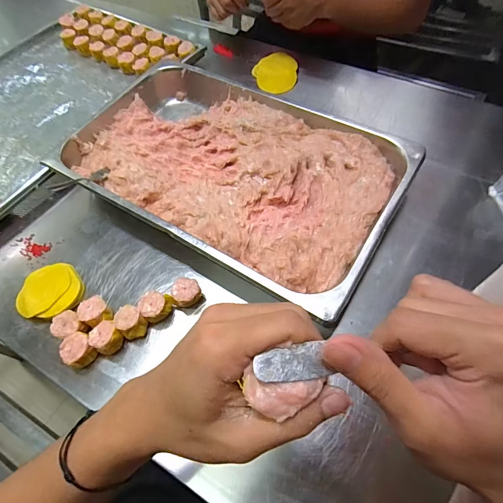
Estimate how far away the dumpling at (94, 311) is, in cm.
46.2
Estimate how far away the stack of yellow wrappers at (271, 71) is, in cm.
73.1
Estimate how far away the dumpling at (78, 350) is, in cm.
43.9
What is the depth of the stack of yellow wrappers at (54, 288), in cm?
49.3
